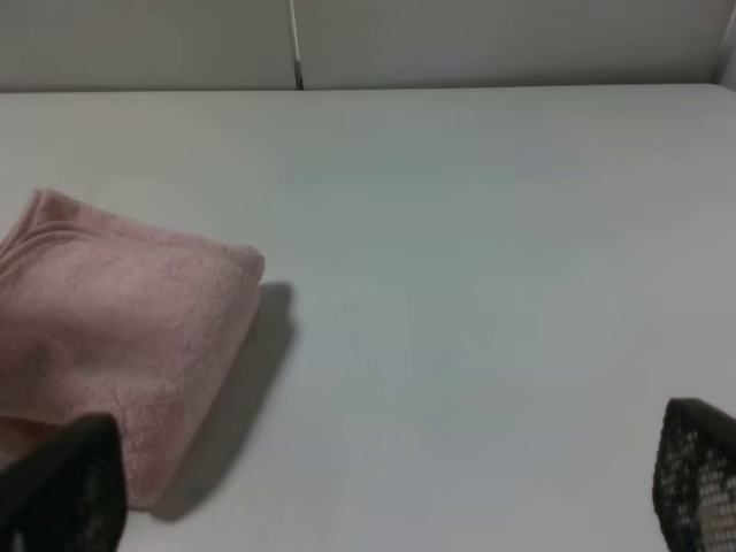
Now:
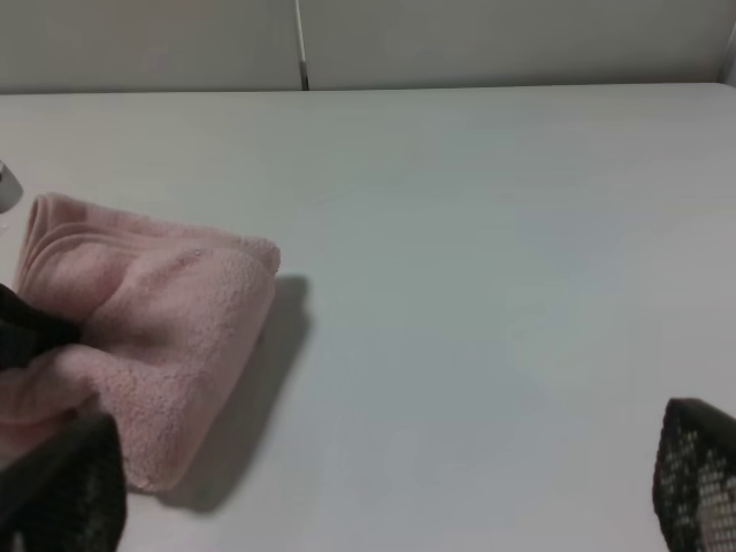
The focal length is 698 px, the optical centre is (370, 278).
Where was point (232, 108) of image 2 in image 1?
[225, 108]
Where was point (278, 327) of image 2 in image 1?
[265, 332]
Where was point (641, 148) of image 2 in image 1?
[633, 152]
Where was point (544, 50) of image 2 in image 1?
[538, 50]
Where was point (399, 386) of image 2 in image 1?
[384, 394]
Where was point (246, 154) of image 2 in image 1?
[237, 155]
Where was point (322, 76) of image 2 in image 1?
[317, 75]
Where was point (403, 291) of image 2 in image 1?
[390, 296]
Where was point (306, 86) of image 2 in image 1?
[301, 86]
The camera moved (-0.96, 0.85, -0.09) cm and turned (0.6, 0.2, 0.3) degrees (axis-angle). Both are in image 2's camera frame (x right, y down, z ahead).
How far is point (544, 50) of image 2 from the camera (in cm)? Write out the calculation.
In image 1: (538, 50)
Lens distortion: small
Without the rotation = (538, 50) rotated by (-0.6, -0.2, -0.3) degrees = (534, 57)
Parallax in x = 534 - 544 = -10 px
Pixels from centre = 534 - 370 = 164 px
Depth = (focal length * move right - pixels from centre * move ahead) / parallax = (698 * (-0.96) - 164 * (-0.09)) / (-10) = (-670.08 - (-14.76)) / (-10) = -655.32 / (-10) = 65.5 cm
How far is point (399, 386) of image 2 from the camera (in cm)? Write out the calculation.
In image 1: (384, 394)
Lens distortion: small
Without the rotation = (384, 394) rotated by (-0.6, -0.2, -0.3) degrees = (382, 401)
Parallax in x = 382 - 399 = -17 px
Pixels from centre = 382 - 370 = 12 px
Depth = (focal length * move right - pixels from centre * move ahead) / parallax = (698 * (-0.96) - 12 * (-0.09)) / (-17) = (-670.08 - (-1.08)) / (-17) = -669 / (-17) = 39.4 cm
